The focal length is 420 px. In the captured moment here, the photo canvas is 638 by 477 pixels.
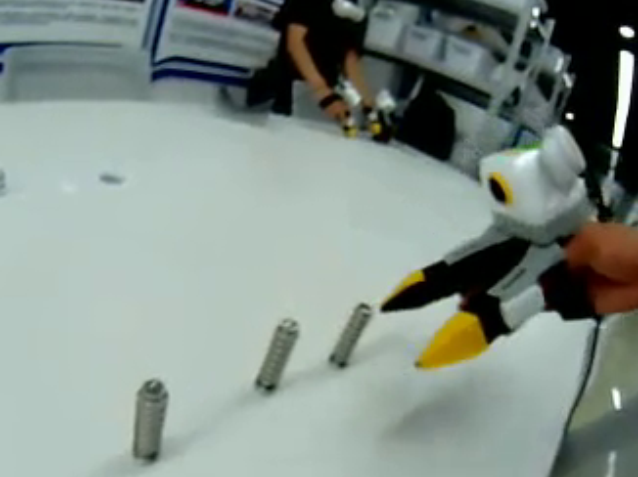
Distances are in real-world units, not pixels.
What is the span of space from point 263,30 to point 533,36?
1.823 meters

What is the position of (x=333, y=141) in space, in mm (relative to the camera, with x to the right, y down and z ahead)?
(52, -307, 1296)

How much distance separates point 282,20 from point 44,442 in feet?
5.249

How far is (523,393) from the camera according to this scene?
38.9 cm

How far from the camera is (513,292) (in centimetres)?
25.6

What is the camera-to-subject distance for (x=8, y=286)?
0.266 metres

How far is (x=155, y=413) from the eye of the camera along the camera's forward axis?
0.173m

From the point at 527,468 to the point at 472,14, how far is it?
2.892 meters

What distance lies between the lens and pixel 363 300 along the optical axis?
1.450 ft

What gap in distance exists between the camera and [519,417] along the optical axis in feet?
1.142

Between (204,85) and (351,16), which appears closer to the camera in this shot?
(351,16)

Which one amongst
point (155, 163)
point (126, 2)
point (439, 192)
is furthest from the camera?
point (126, 2)

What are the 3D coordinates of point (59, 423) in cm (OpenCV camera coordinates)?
(-14.8, 10.3, 18.7)

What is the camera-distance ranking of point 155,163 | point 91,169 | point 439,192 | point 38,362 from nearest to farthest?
point 38,362, point 91,169, point 155,163, point 439,192

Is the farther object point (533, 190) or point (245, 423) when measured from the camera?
point (533, 190)

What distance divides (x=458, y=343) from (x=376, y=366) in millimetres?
117

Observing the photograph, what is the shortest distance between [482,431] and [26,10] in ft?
7.403

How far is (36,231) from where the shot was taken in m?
0.345

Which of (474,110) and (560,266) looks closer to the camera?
(560,266)

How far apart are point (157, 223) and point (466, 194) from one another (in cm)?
114.2

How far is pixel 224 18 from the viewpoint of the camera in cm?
227.7

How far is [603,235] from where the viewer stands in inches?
10.39

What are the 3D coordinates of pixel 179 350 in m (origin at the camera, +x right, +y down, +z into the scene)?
(-0.100, 0.080, 0.279)
